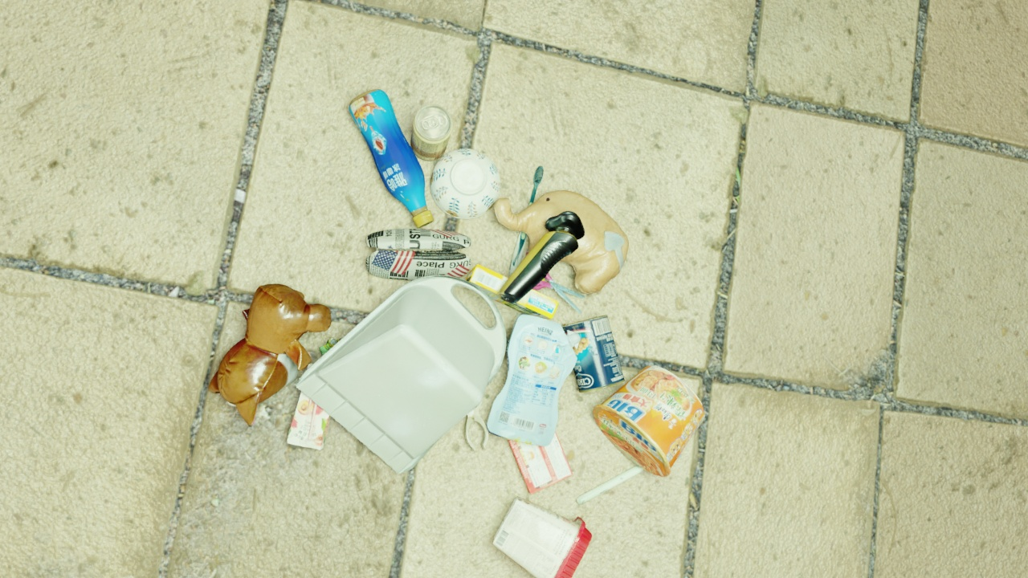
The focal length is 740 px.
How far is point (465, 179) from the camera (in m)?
1.131
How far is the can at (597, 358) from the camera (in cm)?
116.6
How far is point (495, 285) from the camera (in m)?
1.129
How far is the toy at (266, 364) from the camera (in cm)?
107.2
